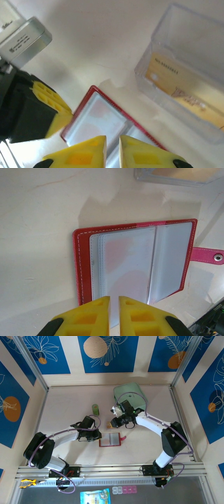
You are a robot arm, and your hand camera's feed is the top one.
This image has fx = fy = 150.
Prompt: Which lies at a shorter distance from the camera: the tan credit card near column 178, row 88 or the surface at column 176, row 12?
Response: the tan credit card near column 178, row 88

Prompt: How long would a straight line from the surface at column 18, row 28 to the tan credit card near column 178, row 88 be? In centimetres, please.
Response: 14.6 centimetres

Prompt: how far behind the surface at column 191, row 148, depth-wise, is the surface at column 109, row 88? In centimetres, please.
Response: 5.3 centimetres

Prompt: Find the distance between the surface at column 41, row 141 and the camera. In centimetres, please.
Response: 27.4 centimetres

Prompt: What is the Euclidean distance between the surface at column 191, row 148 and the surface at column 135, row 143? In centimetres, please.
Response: 12.2 centimetres

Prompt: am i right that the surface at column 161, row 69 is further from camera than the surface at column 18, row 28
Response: yep

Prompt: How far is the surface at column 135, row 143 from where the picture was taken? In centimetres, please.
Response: 7.8 centimetres

